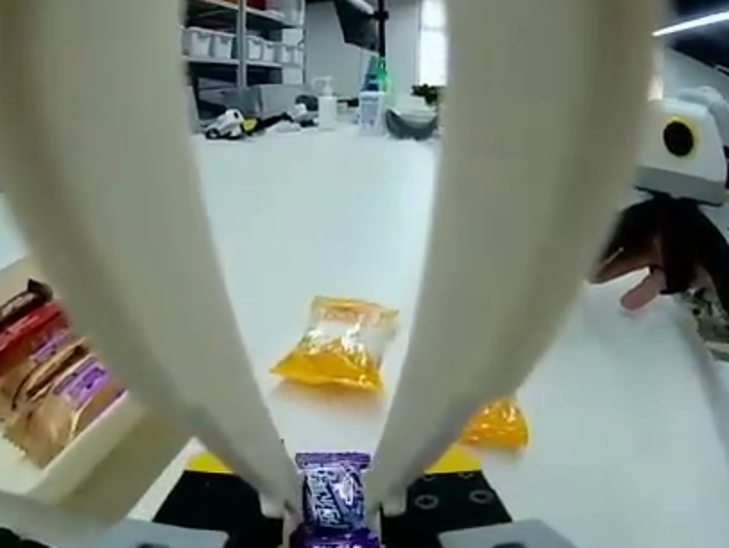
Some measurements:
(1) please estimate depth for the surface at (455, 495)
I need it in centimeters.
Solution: 7.3 cm
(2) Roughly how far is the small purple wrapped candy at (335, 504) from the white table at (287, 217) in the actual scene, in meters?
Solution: 0.319 m
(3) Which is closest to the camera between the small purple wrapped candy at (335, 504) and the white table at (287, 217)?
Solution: the small purple wrapped candy
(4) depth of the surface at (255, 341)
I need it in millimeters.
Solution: 196 mm
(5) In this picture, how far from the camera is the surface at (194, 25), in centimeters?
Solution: 264.5 cm
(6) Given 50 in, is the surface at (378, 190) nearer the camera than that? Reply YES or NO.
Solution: YES
